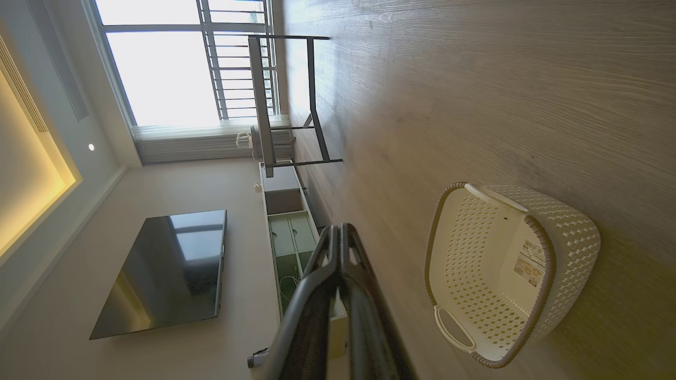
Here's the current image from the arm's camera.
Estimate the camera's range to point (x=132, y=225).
2.283 meters
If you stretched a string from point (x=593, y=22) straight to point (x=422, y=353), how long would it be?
1.024 meters
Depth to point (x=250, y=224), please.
2.326 meters
